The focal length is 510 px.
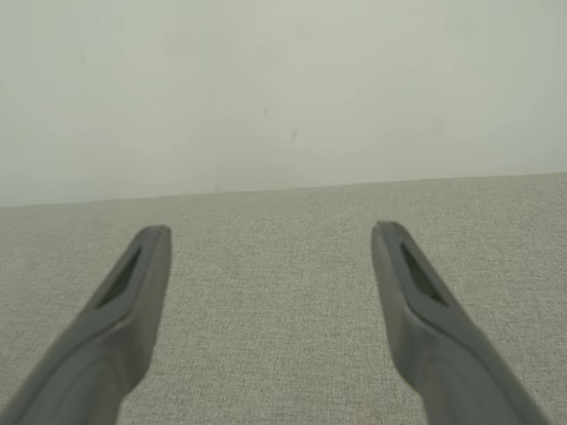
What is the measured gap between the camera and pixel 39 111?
706 millimetres

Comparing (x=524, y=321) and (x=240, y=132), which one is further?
(x=240, y=132)

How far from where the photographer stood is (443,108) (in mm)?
605

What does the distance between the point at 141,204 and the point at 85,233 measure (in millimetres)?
69

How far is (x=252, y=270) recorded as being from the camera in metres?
0.355

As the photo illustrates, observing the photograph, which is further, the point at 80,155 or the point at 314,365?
the point at 80,155

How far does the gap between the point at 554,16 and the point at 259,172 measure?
391 millimetres

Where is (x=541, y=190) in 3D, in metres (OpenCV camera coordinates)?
(0.214, -0.018, 0.413)

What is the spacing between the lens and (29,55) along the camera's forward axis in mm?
674

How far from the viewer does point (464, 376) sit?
0.074m

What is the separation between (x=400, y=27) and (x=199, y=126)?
28.1 centimetres

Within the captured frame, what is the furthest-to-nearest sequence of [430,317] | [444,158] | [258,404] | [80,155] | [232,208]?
[80,155] → [444,158] → [232,208] → [258,404] → [430,317]

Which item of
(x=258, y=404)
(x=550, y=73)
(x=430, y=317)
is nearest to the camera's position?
(x=430, y=317)

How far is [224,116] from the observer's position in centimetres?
66.1

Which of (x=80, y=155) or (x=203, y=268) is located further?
(x=80, y=155)

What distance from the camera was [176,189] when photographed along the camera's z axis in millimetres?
722

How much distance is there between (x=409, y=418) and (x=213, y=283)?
6.49 inches

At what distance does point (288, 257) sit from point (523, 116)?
39.0cm

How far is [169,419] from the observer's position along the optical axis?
0.253m

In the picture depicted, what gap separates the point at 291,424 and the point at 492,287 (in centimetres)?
15.1

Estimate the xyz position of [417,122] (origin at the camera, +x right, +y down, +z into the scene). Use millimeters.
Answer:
(165, -111, 619)

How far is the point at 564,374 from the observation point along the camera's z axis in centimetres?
24.0

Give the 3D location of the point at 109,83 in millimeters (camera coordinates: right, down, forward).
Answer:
(-230, -170, 669)
